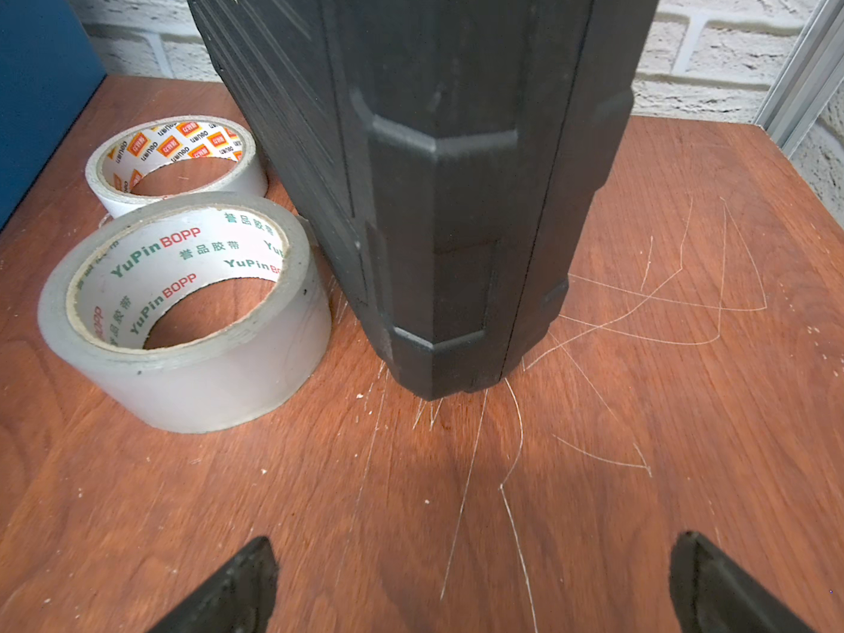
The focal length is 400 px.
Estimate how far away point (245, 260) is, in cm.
20.9
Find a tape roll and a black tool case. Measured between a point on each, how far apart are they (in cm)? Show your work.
Tape roll: pixel (193, 241), depth ≈ 19.3 cm
Black tool case: pixel (436, 100), depth ≈ 7.7 cm
Difference in the image plane ≈ 12.9 cm
Depth difference = 19.3 - 7.7 = 11.6 cm
Total distance = √(difference in the image plane² + depth difference²) = √(12.9² + 11.6²) = 17.3 cm
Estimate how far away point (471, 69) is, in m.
0.075
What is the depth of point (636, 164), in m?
0.312
